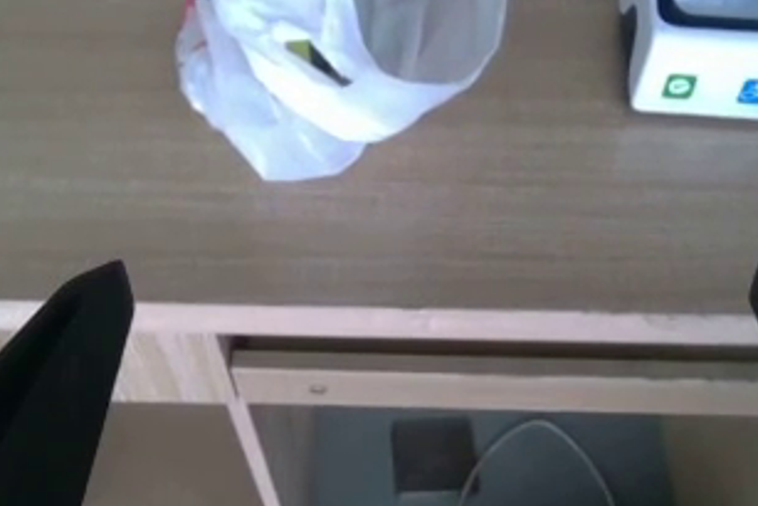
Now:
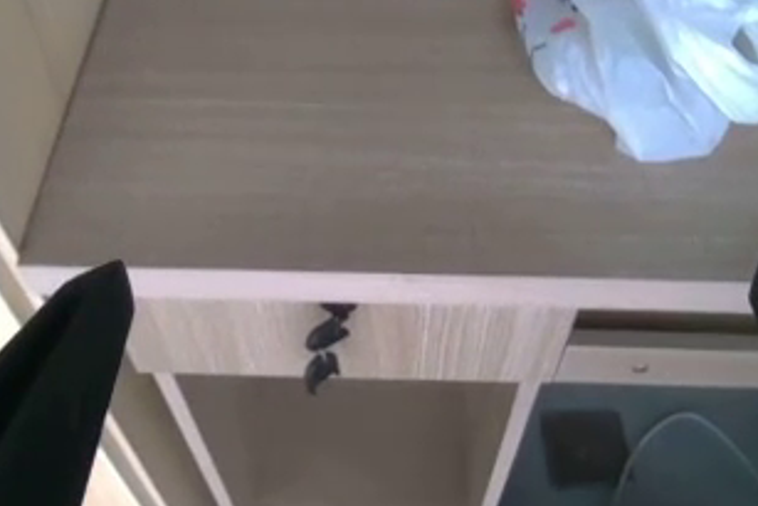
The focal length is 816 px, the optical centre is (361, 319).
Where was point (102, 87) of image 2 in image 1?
out of view
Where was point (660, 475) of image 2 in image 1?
[505, 483]
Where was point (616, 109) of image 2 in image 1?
[234, 129]
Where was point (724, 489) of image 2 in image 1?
[568, 498]
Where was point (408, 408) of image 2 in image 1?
hidden
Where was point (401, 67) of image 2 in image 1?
[63, 86]
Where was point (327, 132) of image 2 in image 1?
out of view
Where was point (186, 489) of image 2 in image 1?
out of view
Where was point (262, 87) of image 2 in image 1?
out of view
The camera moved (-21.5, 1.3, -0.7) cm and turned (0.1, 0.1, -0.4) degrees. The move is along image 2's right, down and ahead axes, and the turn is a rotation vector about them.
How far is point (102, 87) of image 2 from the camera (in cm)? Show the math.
Same point in image 1: out of view, so can't triangulate
Depth ≈ 51.1 cm
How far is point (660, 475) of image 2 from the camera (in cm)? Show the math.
Same point in image 1: (505, 483)
Lens distortion: small
Corrected for the turn = (505, 483) rotated by (-0.1, -0.1, 0.4) degrees = (502, 485)
Disparity in x = 502 − 660 = -158 px
Pixels from centre = 502 − 361 = 141 px
Depth = (focal length × move right − pixels from centre × move ahead) / disparity = (816 × (-21.5) − 141 × (-0.7)) / (-158) = (-17544 − (-98.7)) / (-158) = -17445.3 / (-158) = 110.4 cm
